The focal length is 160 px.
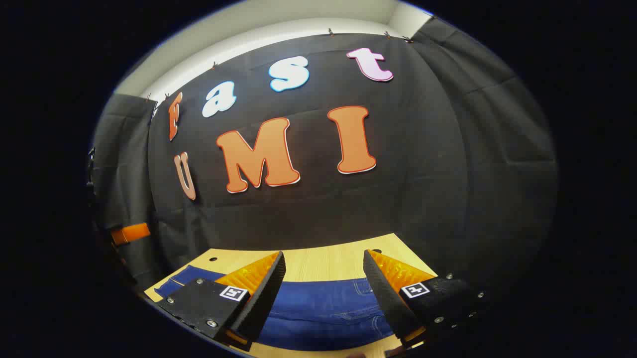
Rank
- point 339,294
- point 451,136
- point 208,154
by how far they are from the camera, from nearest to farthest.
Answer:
point 339,294
point 451,136
point 208,154

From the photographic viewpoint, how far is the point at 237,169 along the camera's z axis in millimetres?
574

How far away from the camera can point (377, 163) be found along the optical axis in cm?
59.1

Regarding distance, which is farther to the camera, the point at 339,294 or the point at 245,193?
the point at 245,193

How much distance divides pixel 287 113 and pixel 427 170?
2.106 ft

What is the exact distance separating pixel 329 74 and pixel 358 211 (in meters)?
0.685

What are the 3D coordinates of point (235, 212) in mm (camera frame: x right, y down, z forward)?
(-355, 142, 593)

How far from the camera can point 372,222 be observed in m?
0.625

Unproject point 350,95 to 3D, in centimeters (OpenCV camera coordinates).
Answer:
(12.6, -41.3, 56.1)

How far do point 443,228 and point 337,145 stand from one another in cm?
61.7

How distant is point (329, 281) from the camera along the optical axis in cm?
40.9

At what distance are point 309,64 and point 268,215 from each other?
80.1 cm

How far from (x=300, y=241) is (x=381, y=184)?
0.429m

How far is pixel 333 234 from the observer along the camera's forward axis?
62.4 cm

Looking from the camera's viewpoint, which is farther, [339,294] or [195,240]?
[195,240]

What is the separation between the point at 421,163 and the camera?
578 mm

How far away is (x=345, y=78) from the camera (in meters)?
0.552

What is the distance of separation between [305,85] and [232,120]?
0.358 meters

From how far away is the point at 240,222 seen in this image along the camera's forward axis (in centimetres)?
60.0

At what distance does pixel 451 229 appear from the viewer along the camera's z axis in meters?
0.484

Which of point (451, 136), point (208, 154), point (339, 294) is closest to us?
point (339, 294)

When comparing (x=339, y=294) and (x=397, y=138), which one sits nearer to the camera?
(x=339, y=294)

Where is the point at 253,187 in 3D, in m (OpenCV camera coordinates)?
(-0.263, 0.019, 0.586)
